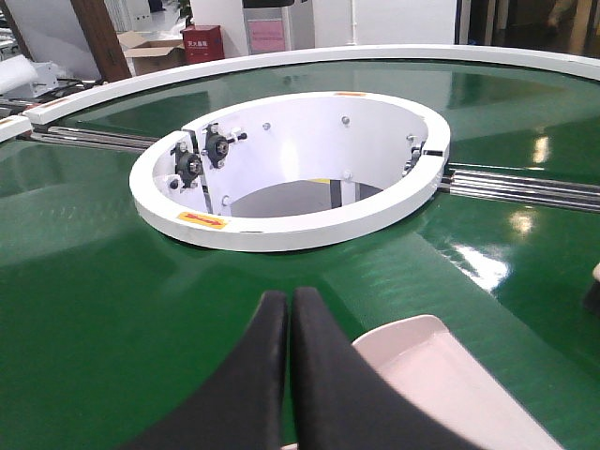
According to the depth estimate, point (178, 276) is 62cm from the camera.
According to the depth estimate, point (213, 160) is 107cm from the camera.
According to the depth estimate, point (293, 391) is 10cm from the camera.
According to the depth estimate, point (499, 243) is 61cm from the camera.
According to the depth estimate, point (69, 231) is 75cm from the camera.
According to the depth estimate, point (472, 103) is 109cm from the camera.
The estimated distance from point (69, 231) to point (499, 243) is 64cm.
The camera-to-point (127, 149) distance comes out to 106cm.
